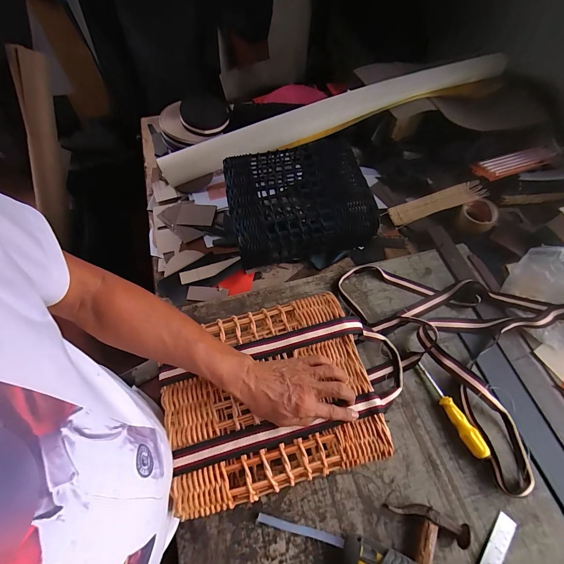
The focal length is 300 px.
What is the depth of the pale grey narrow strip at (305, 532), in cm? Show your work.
Edge pixels: (257, 517), (343, 543)
Physical size across the line of sight ≈ 13.5 cm
Size in pixels = √((343 − 257)² + (543 − 517)²) = 90 px
Depth = focal length × physical size ÷ size in pixels = 300 × 13.5 ÷ 90 = 45.0 cm
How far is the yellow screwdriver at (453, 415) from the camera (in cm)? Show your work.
Edge pixels: (419, 362), (484, 460)
Physical size across the line of sight ≈ 20.6 cm
Size in pixels = √((484 − 419)² + (460 − 362)²) = 118 px
Depth = focal length × physical size ÷ size in pixels = 300 × 20.6 ÷ 118 = 52.4 cm
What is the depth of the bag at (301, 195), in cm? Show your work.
Edge pixels: (229, 216), (370, 189)
Physical size across the line of sight ≈ 32.2 cm
Size in pixels = √((370 − 229)² + (216 − 189)²) = 144 px
Depth = focal length × physical size ÷ size in pixels = 300 × 32.2 ÷ 144 = 67.1 cm
